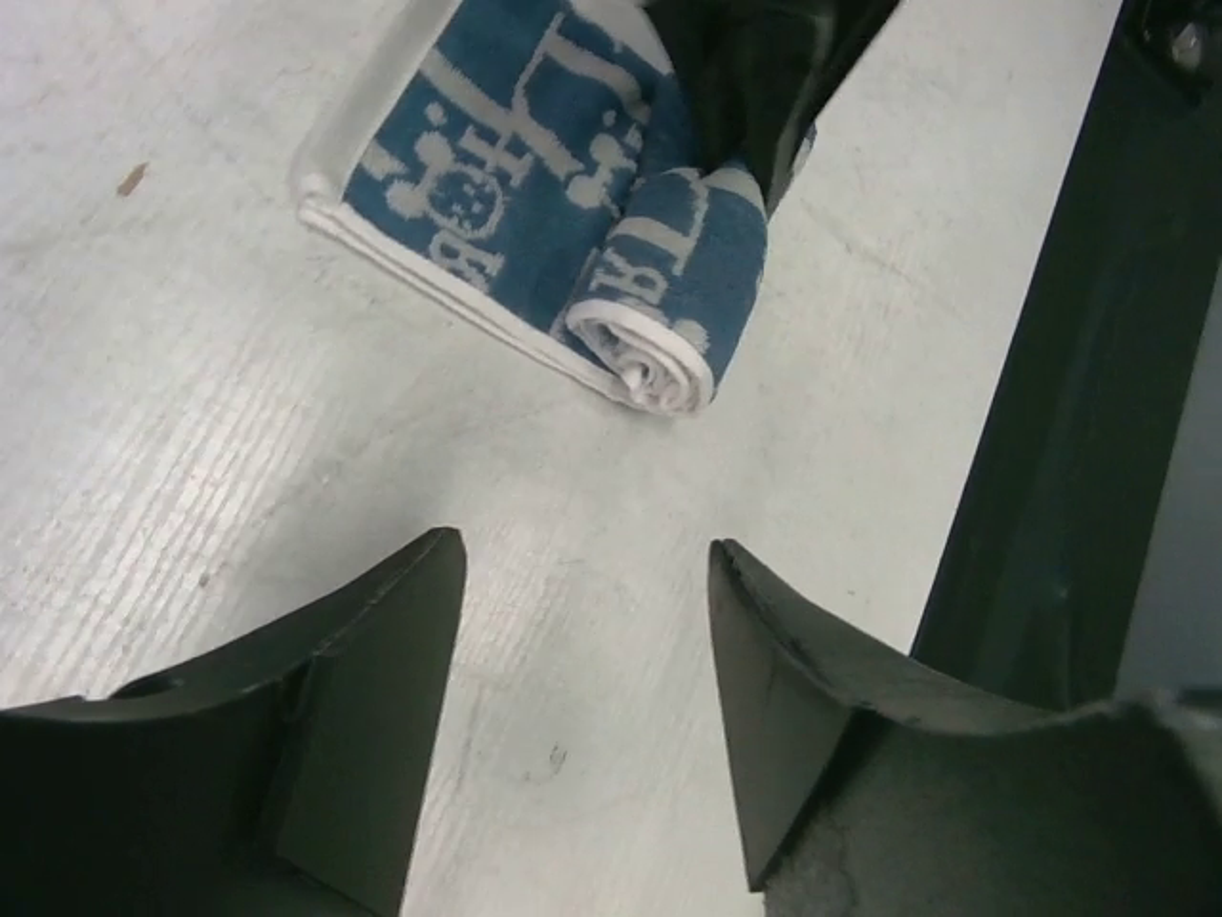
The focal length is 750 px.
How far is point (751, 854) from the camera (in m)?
0.10
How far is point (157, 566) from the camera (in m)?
0.22
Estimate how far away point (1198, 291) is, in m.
0.44
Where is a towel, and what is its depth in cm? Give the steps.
Pixel: (503, 157)
Edge pixels: (372, 57), (757, 284)
Span in the image = √((757 - 372)² + (284 - 57)²) = 447 px
Physical span ≈ 15.6 cm
Distance = focal length × physical span / span in the image = 750 × 15.6 / 447 = 26.2 cm
